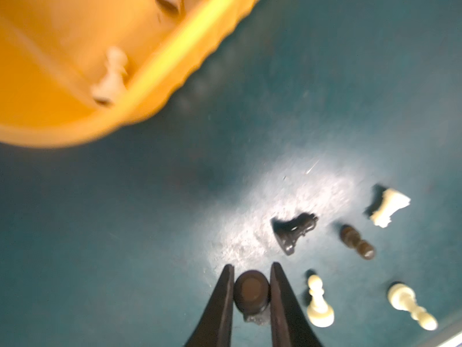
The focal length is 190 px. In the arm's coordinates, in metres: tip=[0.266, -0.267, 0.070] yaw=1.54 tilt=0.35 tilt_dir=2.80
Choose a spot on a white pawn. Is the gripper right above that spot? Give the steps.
White pawn: at (401, 295)
Spot straight below the gripper: (251, 278)
Gap right in the image ~ 0.136 m
Gap up in the image ~ -0.063 m
Image right, in the arm's axes = (cos(yaw), sin(yaw)) = (cos(1.54), sin(1.54)) = (0.031, 1.000)
Image up, in the arm's axes = (-sin(yaw), cos(yaw)) = (-1.000, 0.031)
Move = gap right * image right + gap up * image up = 0.136 * (0.031, 1.000) + (-0.063) * (-1.000, 0.031) = (0.067, 0.134) m
Target = tip + move = (0.266, -0.267) + (0.067, 0.134) = (0.333, -0.133) m
Distance to move = sqrt(0.067**2 + 0.134**2) = 0.150 m
Lined up (within 0.02 m)? 0.150 >= 0.02, so no
